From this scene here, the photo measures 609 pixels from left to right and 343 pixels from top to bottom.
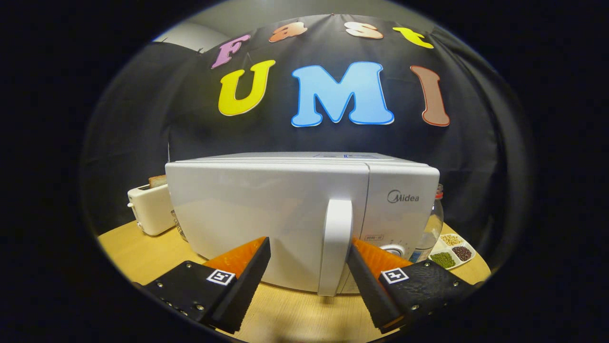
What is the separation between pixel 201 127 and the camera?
60.6 centimetres

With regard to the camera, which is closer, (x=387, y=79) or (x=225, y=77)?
(x=387, y=79)

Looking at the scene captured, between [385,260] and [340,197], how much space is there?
68mm

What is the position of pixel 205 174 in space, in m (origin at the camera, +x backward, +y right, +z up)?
(-0.146, -0.116, 0.005)

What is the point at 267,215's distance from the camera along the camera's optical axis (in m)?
0.140

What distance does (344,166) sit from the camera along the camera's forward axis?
0.377ft

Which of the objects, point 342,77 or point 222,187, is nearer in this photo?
point 222,187

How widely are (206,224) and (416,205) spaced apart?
0.815 feet

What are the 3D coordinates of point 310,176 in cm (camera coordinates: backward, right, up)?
(-12.0, 0.1, 0.1)

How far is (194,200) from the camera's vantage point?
167mm

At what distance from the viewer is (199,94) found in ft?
1.907

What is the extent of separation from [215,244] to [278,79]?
2.118 ft

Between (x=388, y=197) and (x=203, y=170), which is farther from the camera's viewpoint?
(x=203, y=170)

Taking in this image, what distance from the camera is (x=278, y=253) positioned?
154 mm

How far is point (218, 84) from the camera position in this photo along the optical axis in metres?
0.559

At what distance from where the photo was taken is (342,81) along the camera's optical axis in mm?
431

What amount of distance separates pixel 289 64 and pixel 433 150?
66.0 centimetres

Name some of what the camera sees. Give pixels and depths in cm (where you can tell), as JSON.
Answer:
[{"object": "white toaster", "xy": [150, 210]}, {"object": "microwave", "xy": [295, 214], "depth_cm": 13.2}, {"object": "wooden table", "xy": [138, 252]}, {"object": "white divided dish", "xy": [451, 251]}, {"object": "clear bottle", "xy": [431, 228]}]
